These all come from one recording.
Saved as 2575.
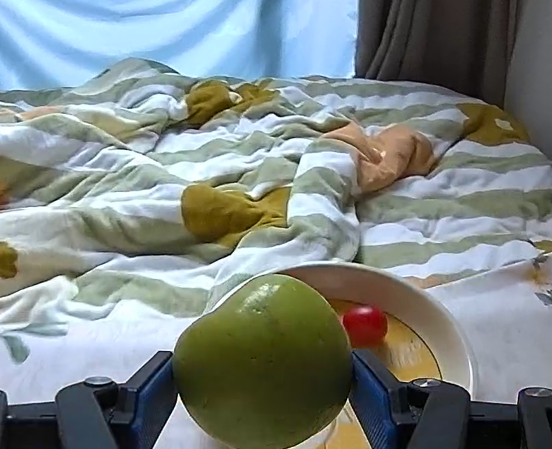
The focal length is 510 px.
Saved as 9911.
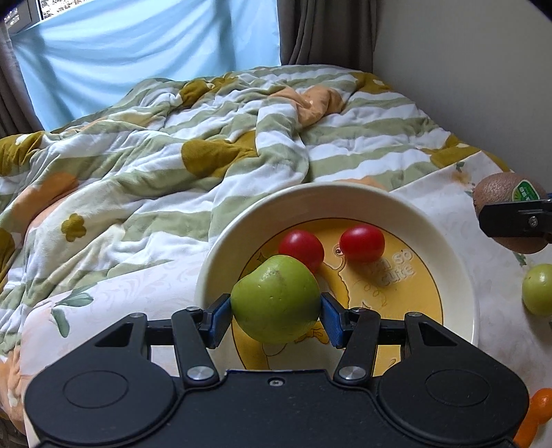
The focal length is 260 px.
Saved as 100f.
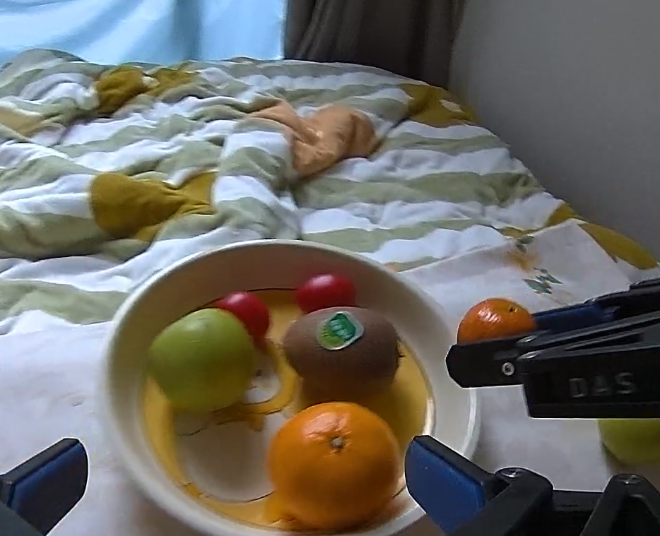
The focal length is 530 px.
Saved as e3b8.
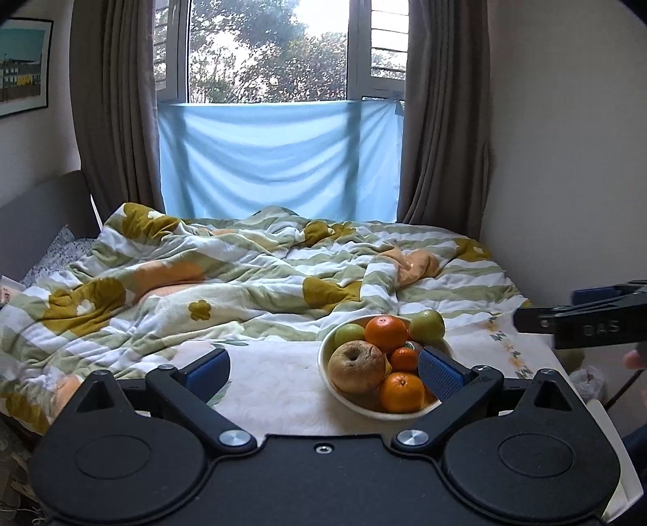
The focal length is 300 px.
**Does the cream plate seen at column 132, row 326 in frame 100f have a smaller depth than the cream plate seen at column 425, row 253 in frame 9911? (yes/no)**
No

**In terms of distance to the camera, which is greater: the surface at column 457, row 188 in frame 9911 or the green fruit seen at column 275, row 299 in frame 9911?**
The surface at column 457, row 188 in frame 9911

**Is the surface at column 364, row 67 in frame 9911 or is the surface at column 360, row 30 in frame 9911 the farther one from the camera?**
The surface at column 364, row 67 in frame 9911

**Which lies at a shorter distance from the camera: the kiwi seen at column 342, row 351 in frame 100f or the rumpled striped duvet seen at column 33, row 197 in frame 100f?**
The kiwi

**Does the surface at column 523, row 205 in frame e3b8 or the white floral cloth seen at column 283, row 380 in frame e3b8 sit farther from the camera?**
The surface at column 523, row 205 in frame e3b8

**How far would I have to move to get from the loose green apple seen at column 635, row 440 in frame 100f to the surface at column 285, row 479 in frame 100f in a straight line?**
20.9 cm

